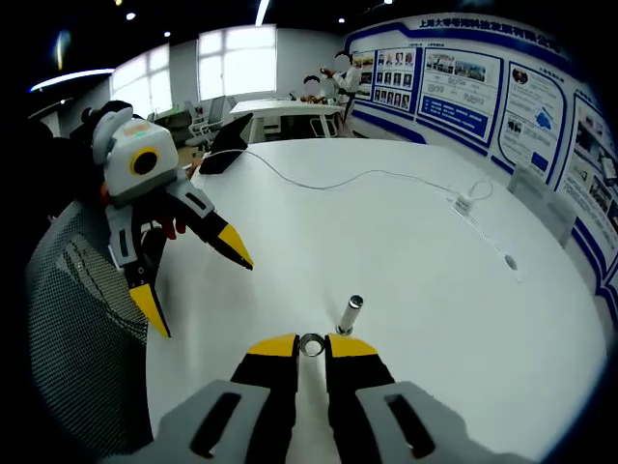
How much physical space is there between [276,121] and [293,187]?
4240 mm

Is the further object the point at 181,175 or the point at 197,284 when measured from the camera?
the point at 197,284

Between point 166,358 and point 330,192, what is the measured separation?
0.377 m

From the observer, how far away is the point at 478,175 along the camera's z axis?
2.034 ft

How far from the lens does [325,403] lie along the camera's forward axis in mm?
136

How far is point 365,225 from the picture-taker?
0.318m

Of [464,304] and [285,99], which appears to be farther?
[285,99]

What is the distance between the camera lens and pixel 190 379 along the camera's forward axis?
136 millimetres

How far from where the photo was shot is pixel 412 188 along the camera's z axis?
0.434 metres

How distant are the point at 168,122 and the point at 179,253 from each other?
4389 mm

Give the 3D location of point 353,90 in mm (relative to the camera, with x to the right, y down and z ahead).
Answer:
(496, -1785, 1951)

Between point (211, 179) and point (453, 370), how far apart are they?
0.563 m

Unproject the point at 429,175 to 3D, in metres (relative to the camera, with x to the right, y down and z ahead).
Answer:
(0.346, -0.187, 0.514)

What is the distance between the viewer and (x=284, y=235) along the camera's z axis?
294mm

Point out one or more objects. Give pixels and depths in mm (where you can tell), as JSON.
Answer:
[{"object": "spring", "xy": [311, 344]}, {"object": "pin", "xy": [348, 313], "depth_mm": 161}]

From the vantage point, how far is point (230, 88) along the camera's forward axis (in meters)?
3.060

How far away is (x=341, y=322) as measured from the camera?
0.180 m

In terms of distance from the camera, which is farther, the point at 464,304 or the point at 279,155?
the point at 279,155
